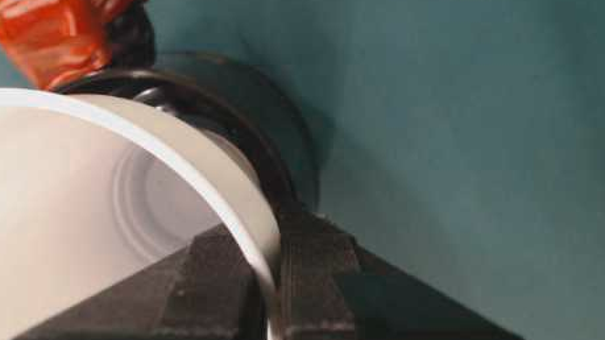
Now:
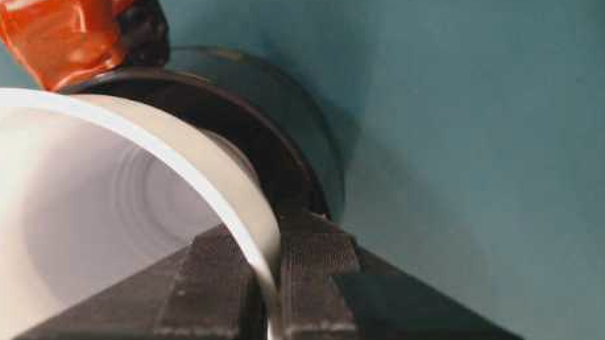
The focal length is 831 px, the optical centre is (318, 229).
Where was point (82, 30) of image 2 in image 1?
[72, 34]
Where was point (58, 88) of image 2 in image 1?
[51, 88]
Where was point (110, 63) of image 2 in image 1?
[98, 64]
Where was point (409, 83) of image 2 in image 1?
[381, 85]
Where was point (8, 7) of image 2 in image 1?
[6, 14]
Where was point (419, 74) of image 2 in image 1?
[391, 76]
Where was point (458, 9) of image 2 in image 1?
[425, 15]
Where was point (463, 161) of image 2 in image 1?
[433, 157]
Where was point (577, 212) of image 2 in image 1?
[542, 205]
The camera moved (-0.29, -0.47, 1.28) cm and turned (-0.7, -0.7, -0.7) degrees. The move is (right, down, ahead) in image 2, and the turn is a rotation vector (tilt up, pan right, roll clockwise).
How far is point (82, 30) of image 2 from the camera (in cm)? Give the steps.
Match in image 1: (72, 34)
Lens distortion: small
Without the rotation = (72, 34) rotated by (0.7, 0.7, 0.7) degrees = (85, 21)
Parallax in y = 21 - 30 = -9 px, too small to triangulate
Depth by eye ≈ 14.6 cm
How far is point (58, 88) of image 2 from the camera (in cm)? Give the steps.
Match in image 1: (51, 88)
Lens distortion: small
Without the rotation = (51, 88) rotated by (0.7, 0.7, 0.7) degrees = (63, 75)
Parallax in y = 75 - 88 = -13 px
Pixels from centre = 75 - 229 = -154 px
Depth = (focal length * move down - pixels from centre * move ahead) / parallax = (831 * (-0.47) - (-154) * 1.28) / (-13) = (-390.57 - (-197.12)) / (-13) = -193.45 / (-13) = 14.9 cm
